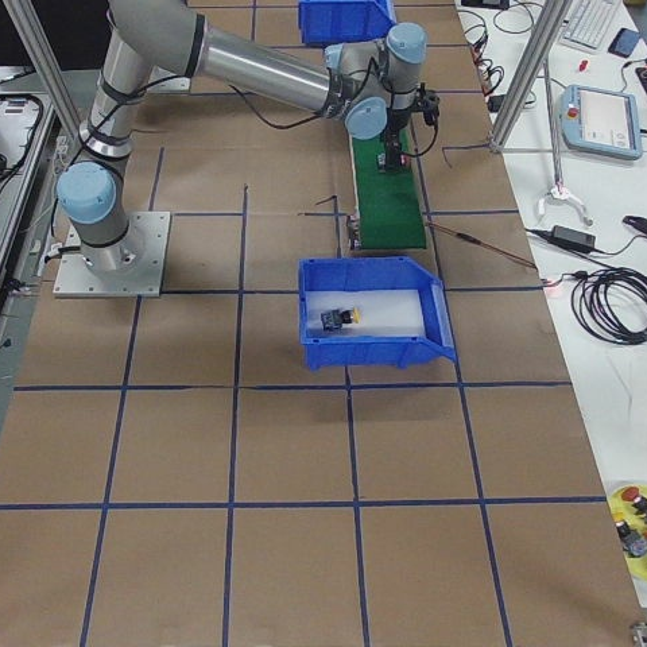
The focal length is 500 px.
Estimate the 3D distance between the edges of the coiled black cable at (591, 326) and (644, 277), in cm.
21.4
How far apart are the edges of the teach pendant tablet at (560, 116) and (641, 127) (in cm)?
24.1
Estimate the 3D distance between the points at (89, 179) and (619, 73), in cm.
176.0
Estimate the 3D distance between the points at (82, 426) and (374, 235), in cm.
76.6
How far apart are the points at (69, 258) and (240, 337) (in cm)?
47.3
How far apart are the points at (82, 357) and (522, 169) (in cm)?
131.6
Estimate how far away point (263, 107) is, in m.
1.499
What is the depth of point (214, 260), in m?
1.224
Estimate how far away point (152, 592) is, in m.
0.874
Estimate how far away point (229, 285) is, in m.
1.188
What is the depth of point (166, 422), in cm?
102.7
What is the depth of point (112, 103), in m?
0.983
